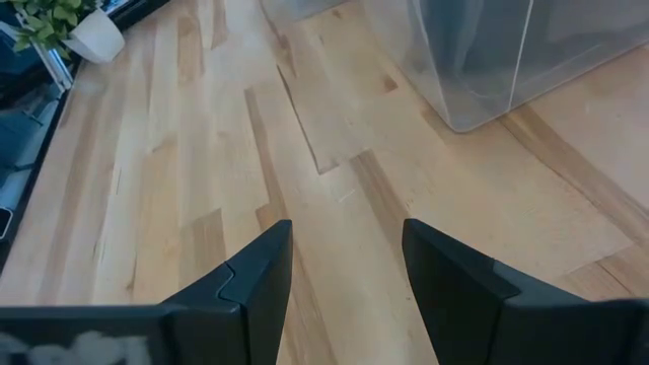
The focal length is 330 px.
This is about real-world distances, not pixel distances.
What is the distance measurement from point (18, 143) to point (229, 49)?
1.367ft

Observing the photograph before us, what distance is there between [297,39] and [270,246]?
33.5cm

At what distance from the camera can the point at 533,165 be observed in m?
0.190

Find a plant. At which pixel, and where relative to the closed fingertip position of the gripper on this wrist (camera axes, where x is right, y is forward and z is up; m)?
(62, 24), offset (-0.411, 0.391, 0.262)

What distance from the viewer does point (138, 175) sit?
1.146 feet

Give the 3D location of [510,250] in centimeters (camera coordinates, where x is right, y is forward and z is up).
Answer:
(9.8, 17.1, -3.5)

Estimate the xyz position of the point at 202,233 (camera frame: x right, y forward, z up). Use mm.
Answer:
(-98, 267, -41)

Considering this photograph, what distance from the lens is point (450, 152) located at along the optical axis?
0.708 feet

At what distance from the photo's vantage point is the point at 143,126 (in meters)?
0.404

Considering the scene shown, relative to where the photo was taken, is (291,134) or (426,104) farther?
(291,134)

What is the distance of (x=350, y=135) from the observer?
0.260 metres

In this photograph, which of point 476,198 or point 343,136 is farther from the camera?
point 343,136

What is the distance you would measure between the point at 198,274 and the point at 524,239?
8.51 inches

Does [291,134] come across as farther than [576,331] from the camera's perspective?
Yes

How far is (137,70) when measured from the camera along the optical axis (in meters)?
0.506

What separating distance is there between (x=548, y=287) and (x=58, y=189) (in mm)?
506

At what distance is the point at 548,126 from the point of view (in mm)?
199

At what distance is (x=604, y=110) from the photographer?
0.190 meters
